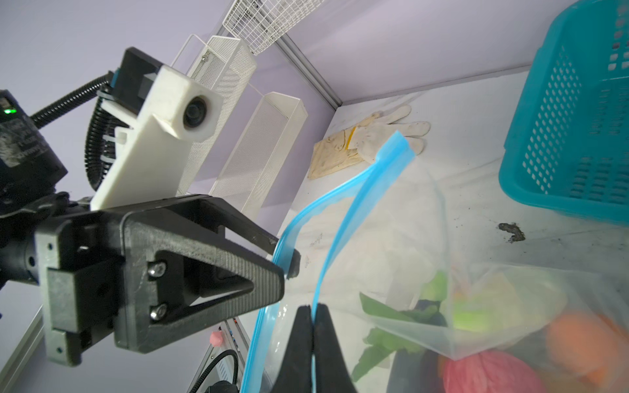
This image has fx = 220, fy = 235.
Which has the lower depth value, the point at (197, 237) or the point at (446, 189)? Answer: Looks like the point at (197, 237).
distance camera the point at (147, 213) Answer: It's 0.11 m away.
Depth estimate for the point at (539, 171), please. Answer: Approximately 0.27 m.
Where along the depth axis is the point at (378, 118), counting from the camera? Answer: That's 0.57 m.
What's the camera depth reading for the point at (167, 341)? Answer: 0.11 m or so.
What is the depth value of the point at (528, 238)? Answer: 0.29 m from the camera.
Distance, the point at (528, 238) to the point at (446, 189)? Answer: Somewhere around 0.13 m.
